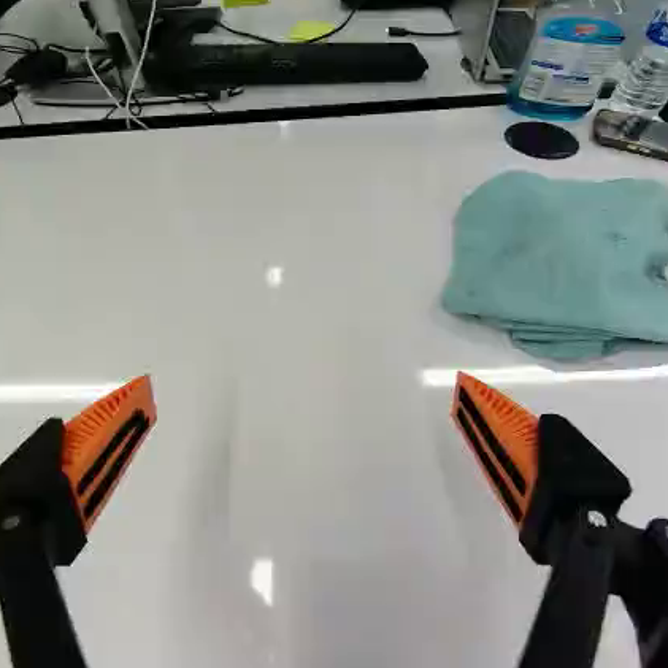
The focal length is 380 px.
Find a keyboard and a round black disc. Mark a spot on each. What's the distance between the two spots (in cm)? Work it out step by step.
Keyboard: pixel (197, 65), depth ~ 59.0 cm
Round black disc: pixel (532, 137), depth ~ 49.8 cm
Offset across the image ~ 49.1 cm
Depth offset = 59.0 - 49.8 = 9.2 cm
Straight-line distance = sqrt(offset across the image**2 + depth offset**2) = sqrt(49.1**2 + 9.2**2) = 50.0 cm
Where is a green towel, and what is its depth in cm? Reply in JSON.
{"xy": [560, 262], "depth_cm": 31.6}
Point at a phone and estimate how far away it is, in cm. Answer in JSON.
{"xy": [627, 132], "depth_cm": 47.9}
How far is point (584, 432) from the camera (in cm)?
26.8
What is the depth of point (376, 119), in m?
0.55
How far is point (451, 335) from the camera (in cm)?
32.1
